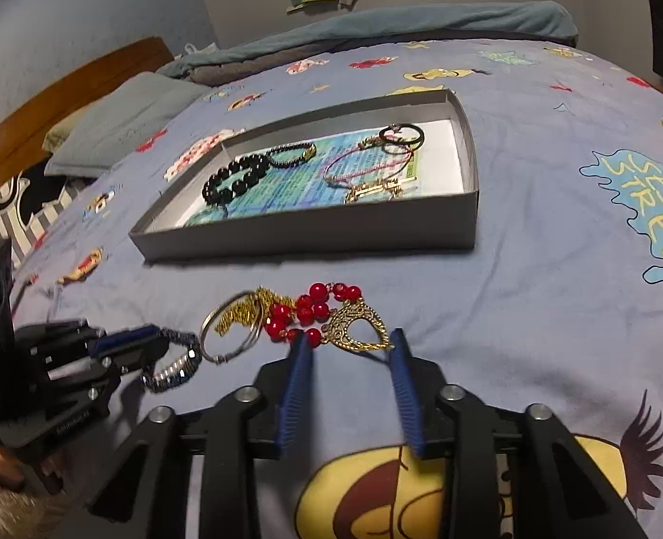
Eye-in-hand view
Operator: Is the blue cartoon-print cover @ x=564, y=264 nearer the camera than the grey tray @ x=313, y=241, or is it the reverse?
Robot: the blue cartoon-print cover
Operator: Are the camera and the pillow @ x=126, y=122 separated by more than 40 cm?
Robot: yes
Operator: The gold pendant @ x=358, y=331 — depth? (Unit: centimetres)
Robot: 13.0 cm
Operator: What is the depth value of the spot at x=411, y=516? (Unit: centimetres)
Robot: 7.3 cm
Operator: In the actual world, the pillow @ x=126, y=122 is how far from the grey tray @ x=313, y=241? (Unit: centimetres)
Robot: 105.1 cm
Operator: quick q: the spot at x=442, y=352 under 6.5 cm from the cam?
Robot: no
